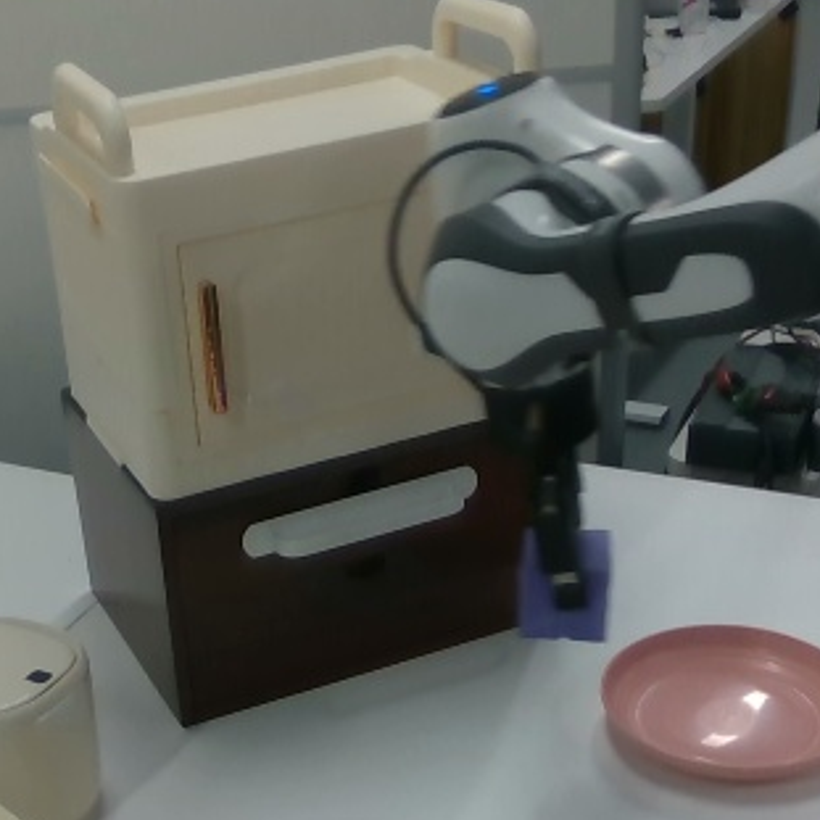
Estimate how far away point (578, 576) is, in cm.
110.9
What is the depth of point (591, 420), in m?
1.058
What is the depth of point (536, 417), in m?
1.046
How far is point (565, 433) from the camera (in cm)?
105.2
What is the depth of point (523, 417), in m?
1.048
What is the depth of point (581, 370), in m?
1.050
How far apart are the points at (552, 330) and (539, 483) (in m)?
0.226
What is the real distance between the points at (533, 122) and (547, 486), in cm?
24.2
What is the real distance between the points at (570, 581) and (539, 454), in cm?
10.1
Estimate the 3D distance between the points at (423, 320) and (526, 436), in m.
0.109
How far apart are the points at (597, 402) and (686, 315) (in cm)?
27.1
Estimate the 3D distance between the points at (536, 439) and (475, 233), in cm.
21.3
